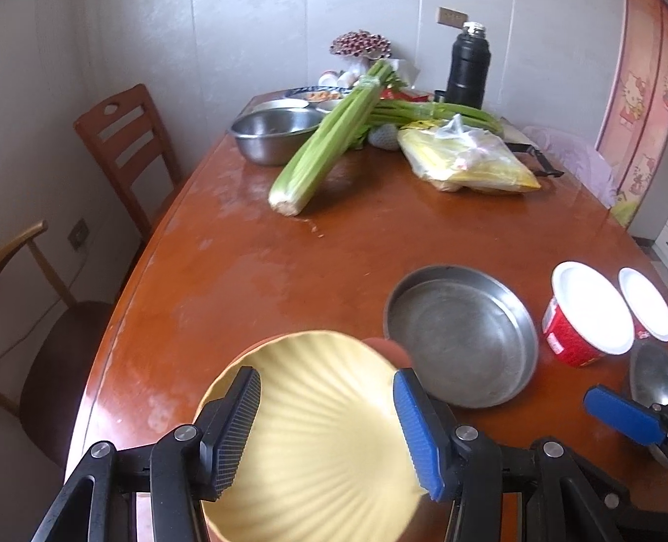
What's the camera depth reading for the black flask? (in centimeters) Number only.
56.7

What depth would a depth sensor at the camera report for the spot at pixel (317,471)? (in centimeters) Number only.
15.5

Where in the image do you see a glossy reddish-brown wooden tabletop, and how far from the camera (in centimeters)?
(335,254), 31.3 centimeters

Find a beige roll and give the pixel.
Can't see any beige roll

